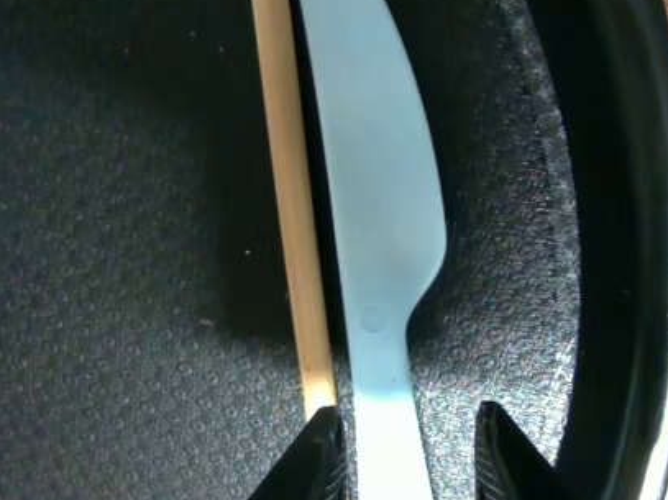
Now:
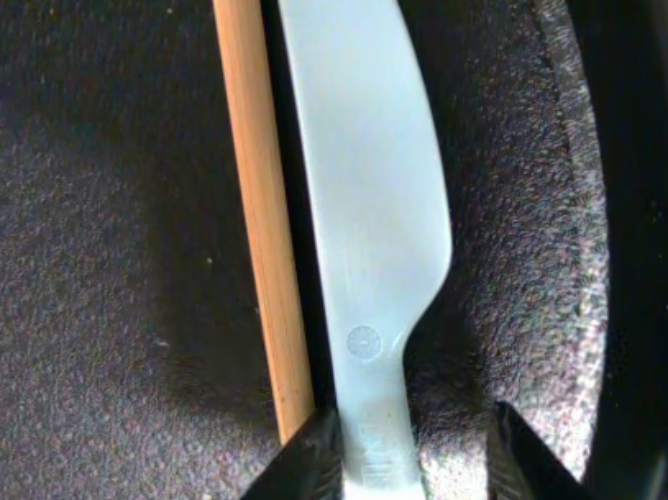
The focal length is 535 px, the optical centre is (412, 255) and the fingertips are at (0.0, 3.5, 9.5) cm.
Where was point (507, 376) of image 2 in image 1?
[496, 352]
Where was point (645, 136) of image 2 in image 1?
[608, 151]
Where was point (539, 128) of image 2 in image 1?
[520, 144]
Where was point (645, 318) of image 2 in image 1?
[611, 303]
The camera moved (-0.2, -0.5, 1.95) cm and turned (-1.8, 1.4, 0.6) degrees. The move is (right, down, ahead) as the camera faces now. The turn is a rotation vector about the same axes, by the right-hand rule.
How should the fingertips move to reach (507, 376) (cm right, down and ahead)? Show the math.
In image 1: (496, 352)
Lens distortion: small
With the camera's turn undone = (496, 352) rotated by (1.8, -1.4, -0.6) degrees = (483, 334)
Disparity in y = 334 - 376 = -42 px
Pixels from centre = 334 - 255 = 79 px
Depth = (focal length * move down - pixels from centre * move ahead) / disparity = (535 * (-0.5) - 79 * 1.95) / (-42) = (-267.5 - 154.05) / (-42) = -421.55 / (-42) = 10.0 cm
Right of the camera = (x - centre x) * depth / focal length = (507 - 412) * 10.0 / 535 = 1.8 cm
Down from the camera = (y - centre y) * depth / focal length = (376 - 255) * 10.0 / 535 = 2.3 cm
Offset = (right, down, depth) - fingertips = (1.8, 2.3, 10.0) - (0.0, 3.5, 9.5) = (1.8, -1.2, 0.5) cm
Is that point where the fingertips would close? maybe
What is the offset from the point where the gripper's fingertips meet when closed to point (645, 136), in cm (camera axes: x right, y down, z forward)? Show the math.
In image 1: (608, 151)
Lens distortion: small
With the camera's turn undone = (608, 151) rotated by (1.8, -1.4, -0.6) degrees = (593, 132)
Disparity in x = 593 - 645 = -52 px
Pixels from centre = 593 - 412 = 181 px
Depth = (focal length * move right - pixels from centre * move ahead) / disparity = (535 * (-0.2) - 181 * 1.95) / (-52) = (-107 - 352.95) / (-52) = -459.95 / (-52) = 8.8 cm
Right of the camera = (x - centre x) * depth / focal length = (645 - 412) * 8.8 / 535 = 3.8 cm
Down from the camera = (y - centre y) * depth / focal length = (136 - 255) * 8.8 / 535 = -2.0 cm
Offset = (right, down, depth) - fingertips = (3.8, -2.0, 8.8) - (0.0, 3.5, 9.5) = (3.8, -5.5, -0.7) cm
Is that point where the fingertips would close? no
